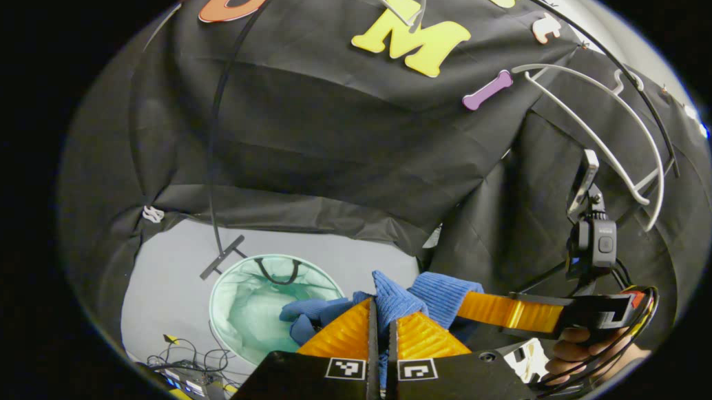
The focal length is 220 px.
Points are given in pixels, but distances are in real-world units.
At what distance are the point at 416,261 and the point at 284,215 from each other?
916 millimetres

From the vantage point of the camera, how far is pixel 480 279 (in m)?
0.949

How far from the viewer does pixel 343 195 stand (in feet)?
3.505

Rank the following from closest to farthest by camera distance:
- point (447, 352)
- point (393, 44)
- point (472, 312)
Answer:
point (447, 352), point (472, 312), point (393, 44)

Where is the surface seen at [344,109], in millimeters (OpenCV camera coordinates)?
(-45, -330, 661)

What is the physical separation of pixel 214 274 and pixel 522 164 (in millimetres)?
1571

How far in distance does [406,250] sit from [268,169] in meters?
0.991

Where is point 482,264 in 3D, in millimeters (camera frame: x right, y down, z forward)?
(638, 379, 950)

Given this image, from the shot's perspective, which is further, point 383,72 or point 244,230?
point 244,230

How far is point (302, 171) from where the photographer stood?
855mm

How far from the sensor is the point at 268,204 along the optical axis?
3.636 feet

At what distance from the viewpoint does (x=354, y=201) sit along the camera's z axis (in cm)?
111.3

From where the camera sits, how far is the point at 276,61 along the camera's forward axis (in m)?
0.488

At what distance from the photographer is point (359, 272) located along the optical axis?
127.3 cm

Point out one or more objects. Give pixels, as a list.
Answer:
- grey floor [162, 284]

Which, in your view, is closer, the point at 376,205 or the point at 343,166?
the point at 343,166

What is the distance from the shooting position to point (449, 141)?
809 mm

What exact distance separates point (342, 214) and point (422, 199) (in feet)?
1.454
